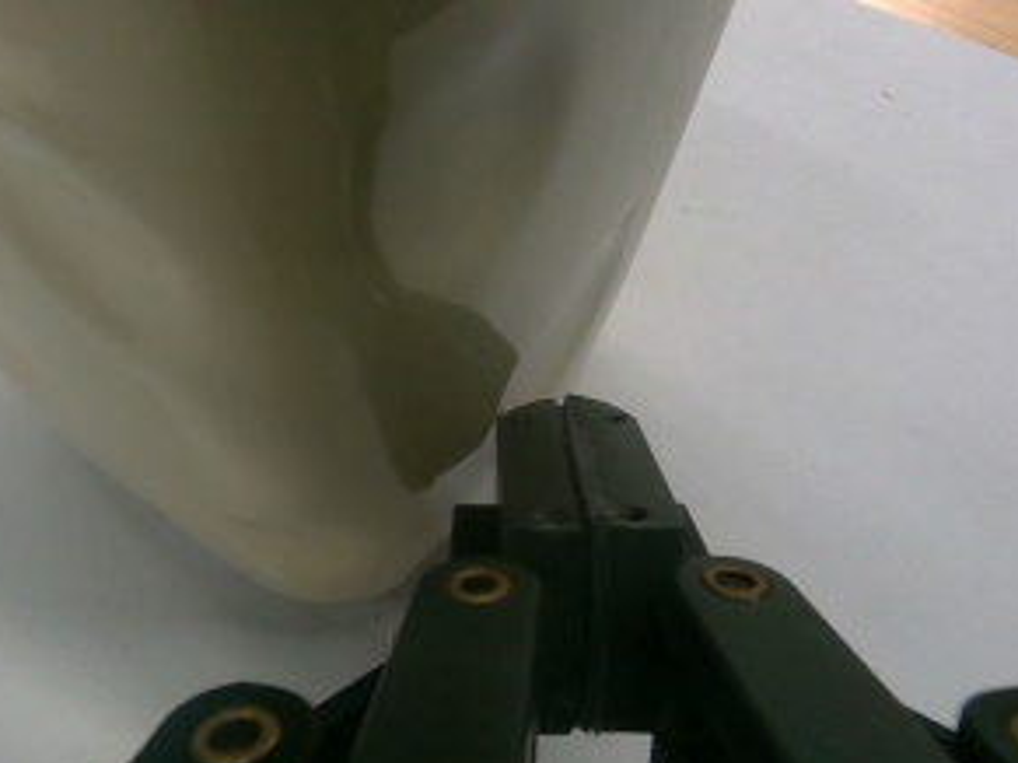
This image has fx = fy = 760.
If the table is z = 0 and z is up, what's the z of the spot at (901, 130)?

0 millimeters

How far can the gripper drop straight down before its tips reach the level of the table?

23 millimeters

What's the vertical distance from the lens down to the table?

123 millimeters

